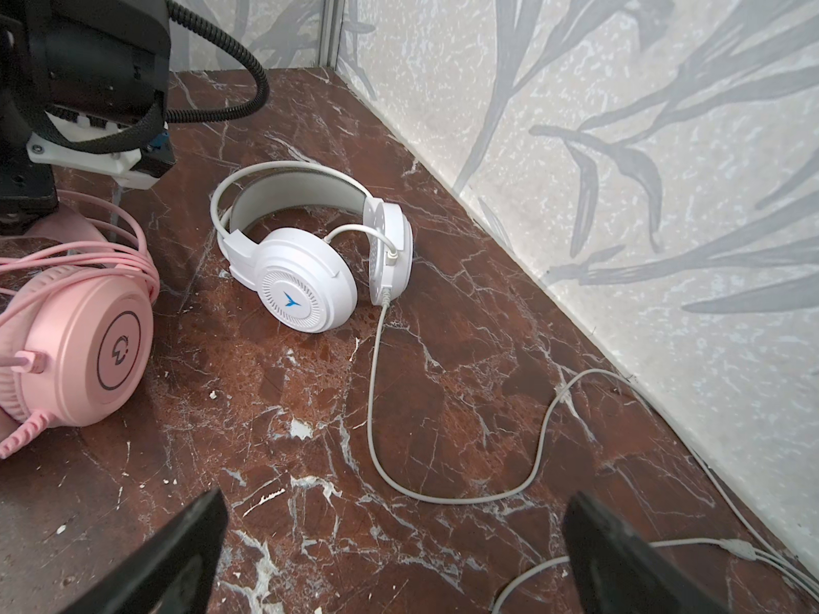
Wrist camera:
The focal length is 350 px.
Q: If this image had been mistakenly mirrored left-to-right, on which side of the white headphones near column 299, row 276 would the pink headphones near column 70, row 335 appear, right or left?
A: Right
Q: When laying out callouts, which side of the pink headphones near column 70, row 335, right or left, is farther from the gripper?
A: Left
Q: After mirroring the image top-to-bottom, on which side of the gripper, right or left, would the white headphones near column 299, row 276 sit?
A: Left
